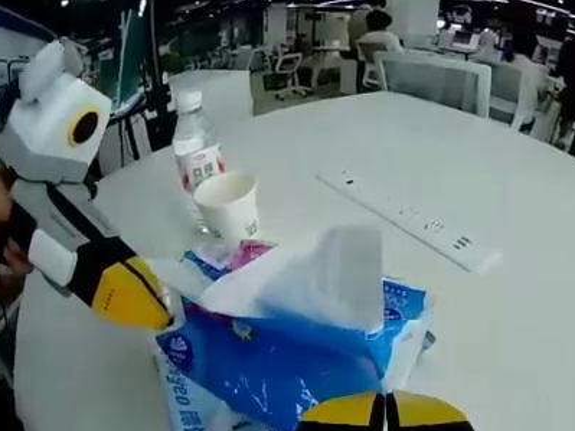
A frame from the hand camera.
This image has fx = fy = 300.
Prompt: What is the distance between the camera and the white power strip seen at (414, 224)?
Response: 36.9 centimetres.

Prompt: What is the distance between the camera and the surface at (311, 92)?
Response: 415.3 centimetres.

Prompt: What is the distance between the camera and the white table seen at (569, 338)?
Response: 18.4 centimetres.

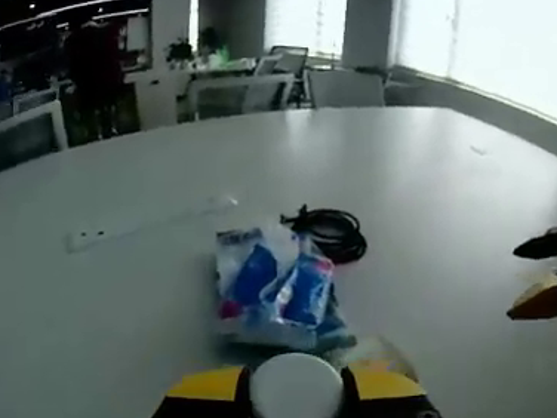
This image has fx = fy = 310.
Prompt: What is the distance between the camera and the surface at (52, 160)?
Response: 80.9 centimetres.

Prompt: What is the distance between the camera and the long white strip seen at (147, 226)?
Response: 48.6 centimetres.

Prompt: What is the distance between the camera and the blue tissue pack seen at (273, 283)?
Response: 29.1 centimetres.

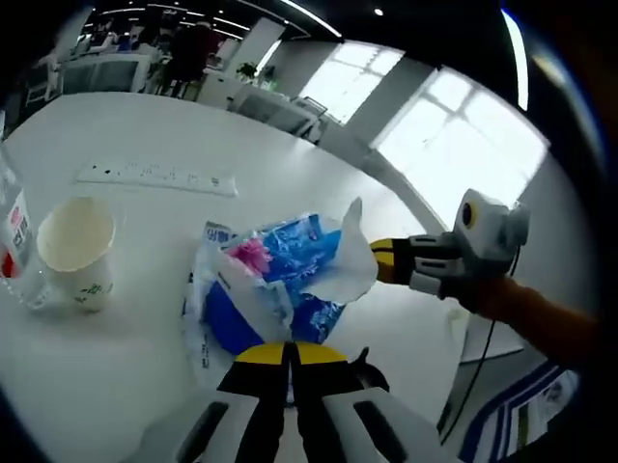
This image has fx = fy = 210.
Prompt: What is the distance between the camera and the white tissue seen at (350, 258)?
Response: 13.1 centimetres.

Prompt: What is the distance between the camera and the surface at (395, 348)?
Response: 29.1 centimetres.

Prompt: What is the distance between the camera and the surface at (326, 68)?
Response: 287.2 centimetres.

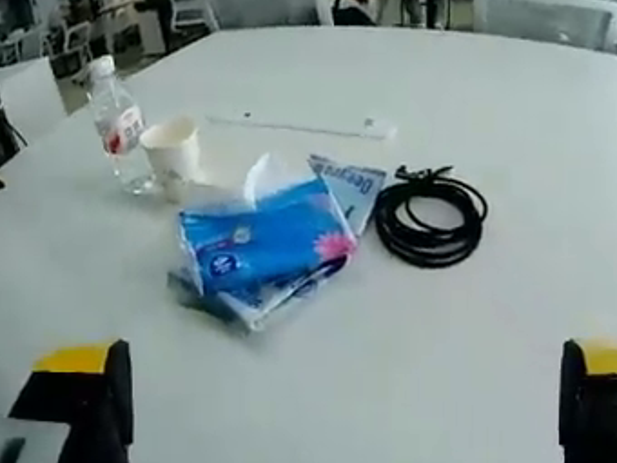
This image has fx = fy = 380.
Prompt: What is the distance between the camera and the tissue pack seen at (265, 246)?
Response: 32.0 centimetres.

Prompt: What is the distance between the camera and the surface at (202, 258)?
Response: 31.1 centimetres.

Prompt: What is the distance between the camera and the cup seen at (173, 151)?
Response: 39.7 centimetres.

